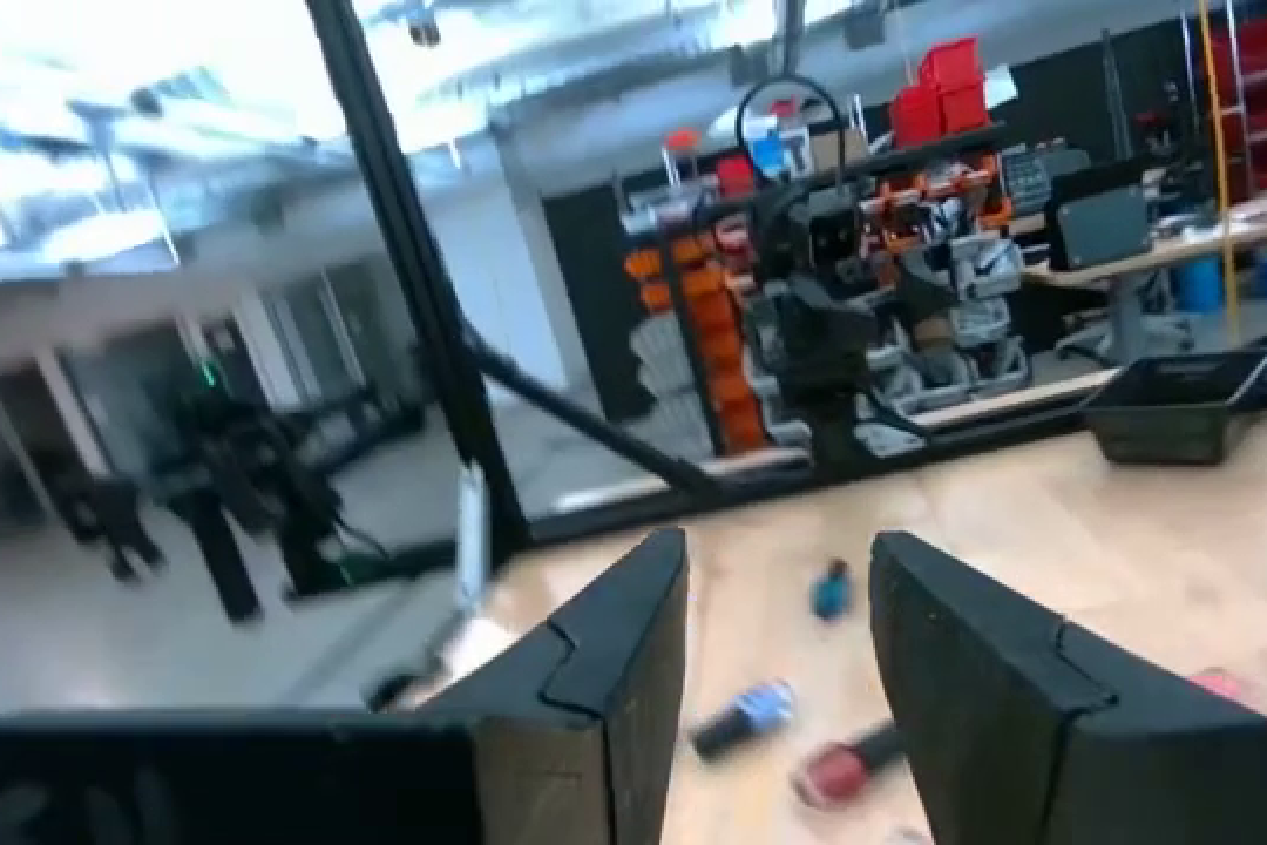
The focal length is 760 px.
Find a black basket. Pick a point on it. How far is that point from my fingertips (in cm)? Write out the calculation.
Where the fingertips would meet: at (774, 555), depth ≈ 10.9 cm
Black basket: at (1169, 414), depth ≈ 54.8 cm
Ahead = object depth − fingertip depth = 54.8 − 10.9 = 43.9 cm
Right of the fingertips ≈ 33.1 cm
Down from the fingertips ≈ -2.7 cm
Total distance = √(ahead² + right² + down²) = √(43.9² + 33.1² + (-2.7)²) = 55.0 cm
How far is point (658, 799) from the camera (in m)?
0.084
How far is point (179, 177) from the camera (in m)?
3.576
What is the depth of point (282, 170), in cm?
373.4
